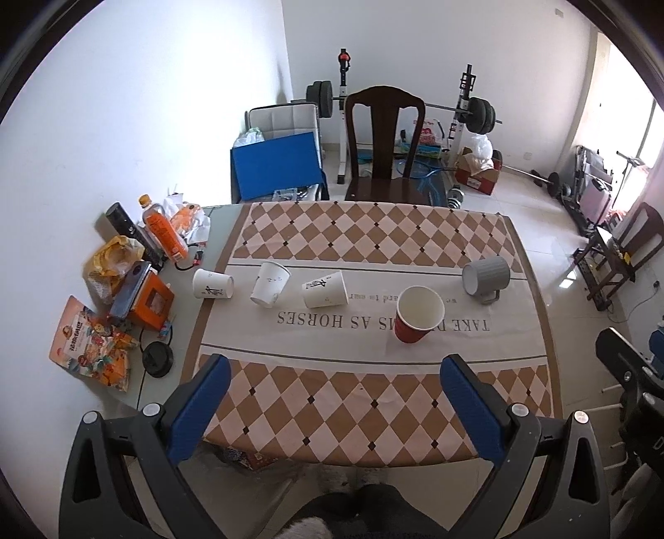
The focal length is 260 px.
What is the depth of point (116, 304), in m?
0.445
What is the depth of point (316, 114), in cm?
118.2
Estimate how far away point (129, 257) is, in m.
0.505
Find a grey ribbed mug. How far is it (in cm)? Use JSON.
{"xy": [485, 277], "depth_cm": 50.8}
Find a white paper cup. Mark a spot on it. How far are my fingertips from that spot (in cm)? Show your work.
Where the fingertips would meet: at (332, 347), depth ≈ 13.1 cm
White paper cup: at (273, 277), depth ≈ 55.0 cm
Forward = object depth - fingertip depth = 55.0 - 13.1 = 41.9 cm
Right of the fingertips ≈ -13.2 cm
Down from the fingertips ≈ -4.2 cm
Total distance = √(forward² + right² + down²) = √(41.9² + (-13.2)² + (-4.2)²) = 44.1 cm
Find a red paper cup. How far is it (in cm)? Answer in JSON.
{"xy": [420, 307], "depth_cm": 47.1}
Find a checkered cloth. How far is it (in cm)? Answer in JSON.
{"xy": [310, 416], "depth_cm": 43.9}
